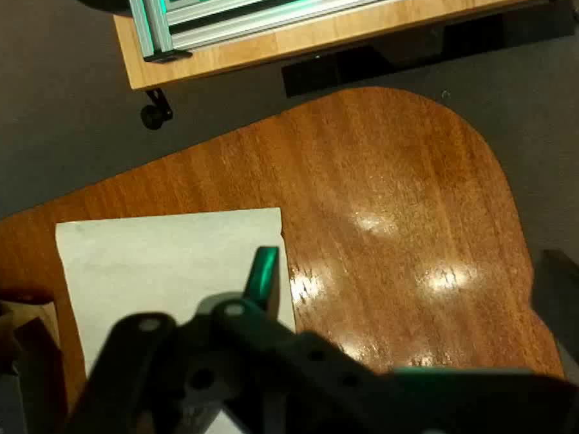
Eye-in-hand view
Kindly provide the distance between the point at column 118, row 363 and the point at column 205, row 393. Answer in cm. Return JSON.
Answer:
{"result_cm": 3}
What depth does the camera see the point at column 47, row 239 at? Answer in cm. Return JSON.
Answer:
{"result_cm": 58}
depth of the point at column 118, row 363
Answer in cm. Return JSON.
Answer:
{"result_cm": 10}
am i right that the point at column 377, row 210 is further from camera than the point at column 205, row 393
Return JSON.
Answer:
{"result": true}
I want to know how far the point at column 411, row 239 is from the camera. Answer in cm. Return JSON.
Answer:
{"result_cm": 46}
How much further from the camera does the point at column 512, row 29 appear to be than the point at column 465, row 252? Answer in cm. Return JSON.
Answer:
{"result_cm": 62}
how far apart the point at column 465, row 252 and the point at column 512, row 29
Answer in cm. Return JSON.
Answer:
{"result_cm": 85}
